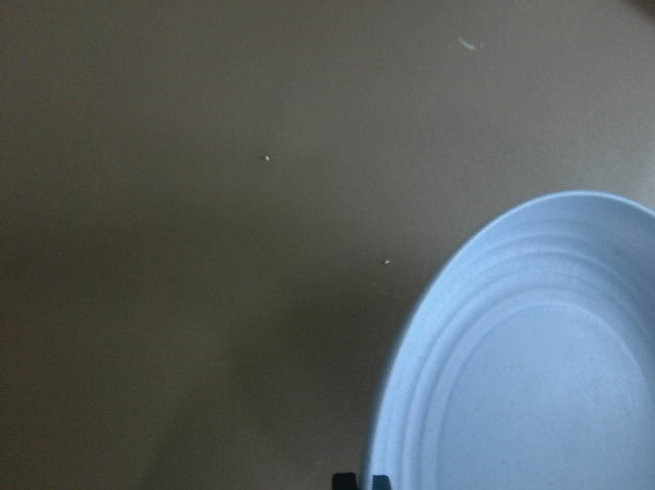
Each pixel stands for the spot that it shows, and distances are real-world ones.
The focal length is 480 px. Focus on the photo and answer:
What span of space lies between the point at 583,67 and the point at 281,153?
20.1cm

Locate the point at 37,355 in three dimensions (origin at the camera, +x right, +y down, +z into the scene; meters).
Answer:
(-0.125, 0.048, 0.205)

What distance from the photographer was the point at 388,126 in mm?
253

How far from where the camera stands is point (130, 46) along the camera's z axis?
0.216m

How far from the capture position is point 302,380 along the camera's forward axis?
23.9 centimetres

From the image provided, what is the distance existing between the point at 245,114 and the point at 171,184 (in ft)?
0.160

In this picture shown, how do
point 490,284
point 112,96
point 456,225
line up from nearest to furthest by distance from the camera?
point 490,284
point 112,96
point 456,225

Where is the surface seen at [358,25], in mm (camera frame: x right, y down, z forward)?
(16, -114, 249)

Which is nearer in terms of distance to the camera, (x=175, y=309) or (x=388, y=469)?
(x=388, y=469)

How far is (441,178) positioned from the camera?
0.262 m

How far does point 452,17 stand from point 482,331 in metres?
0.178

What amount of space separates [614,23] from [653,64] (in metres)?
0.040

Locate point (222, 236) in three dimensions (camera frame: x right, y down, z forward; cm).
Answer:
(-5.0, -0.4, 22.8)

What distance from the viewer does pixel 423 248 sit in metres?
0.258

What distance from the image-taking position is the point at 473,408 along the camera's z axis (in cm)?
18.8

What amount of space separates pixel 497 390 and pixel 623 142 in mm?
204

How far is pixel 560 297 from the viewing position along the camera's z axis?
0.210 m

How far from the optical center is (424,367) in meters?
0.176

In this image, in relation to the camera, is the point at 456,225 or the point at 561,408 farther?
the point at 456,225

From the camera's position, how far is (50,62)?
0.206 m

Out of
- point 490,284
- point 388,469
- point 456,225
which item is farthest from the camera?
point 456,225

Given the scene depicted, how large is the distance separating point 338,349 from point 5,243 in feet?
0.517

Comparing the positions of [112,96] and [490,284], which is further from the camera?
[112,96]
